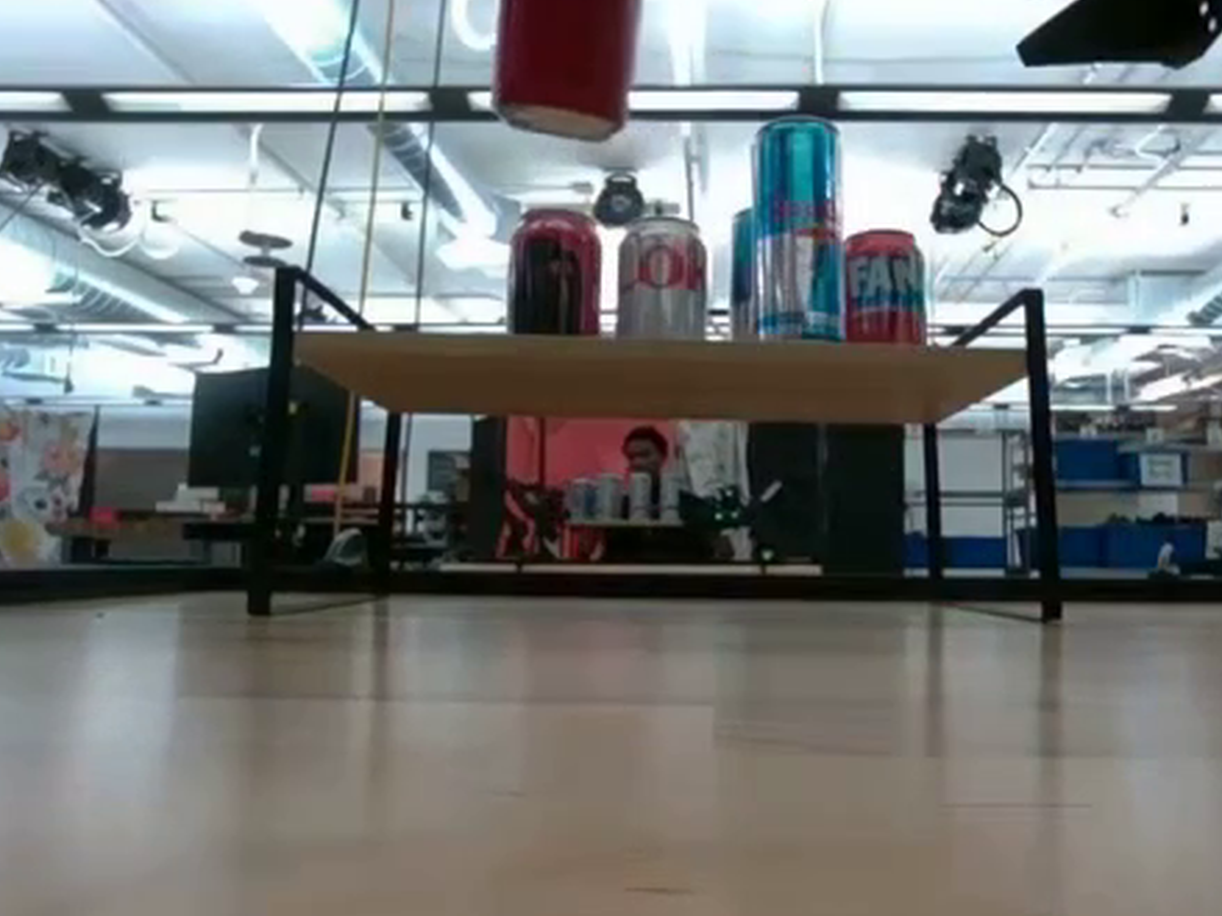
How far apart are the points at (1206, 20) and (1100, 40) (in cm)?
6.6
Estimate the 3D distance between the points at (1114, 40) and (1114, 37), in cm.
0.1
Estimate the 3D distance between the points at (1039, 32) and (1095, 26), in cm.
2.5
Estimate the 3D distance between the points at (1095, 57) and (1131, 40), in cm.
1.6
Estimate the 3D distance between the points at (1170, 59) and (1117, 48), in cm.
3.5
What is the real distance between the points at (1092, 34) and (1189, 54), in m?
0.054
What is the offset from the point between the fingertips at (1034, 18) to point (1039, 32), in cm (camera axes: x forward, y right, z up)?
3.2, 1.4, 0.9
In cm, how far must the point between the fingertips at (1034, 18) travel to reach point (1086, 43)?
4.6
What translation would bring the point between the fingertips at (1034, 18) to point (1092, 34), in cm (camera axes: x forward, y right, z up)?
3.0, 3.7, 0.7
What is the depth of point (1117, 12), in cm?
41.2
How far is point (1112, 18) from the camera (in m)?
0.412
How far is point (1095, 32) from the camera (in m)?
0.412
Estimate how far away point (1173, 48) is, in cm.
41.4
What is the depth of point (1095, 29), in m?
0.412
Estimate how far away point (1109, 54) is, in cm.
41.3
